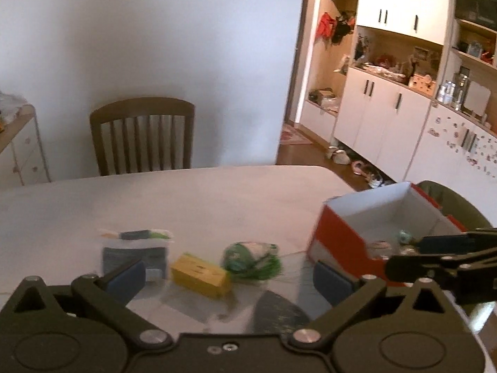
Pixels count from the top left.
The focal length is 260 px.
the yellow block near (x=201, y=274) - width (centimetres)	5
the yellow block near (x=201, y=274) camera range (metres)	0.34
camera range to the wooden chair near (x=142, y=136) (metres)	1.01
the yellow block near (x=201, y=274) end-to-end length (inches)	3
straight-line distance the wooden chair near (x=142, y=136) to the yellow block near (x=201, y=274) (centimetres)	83
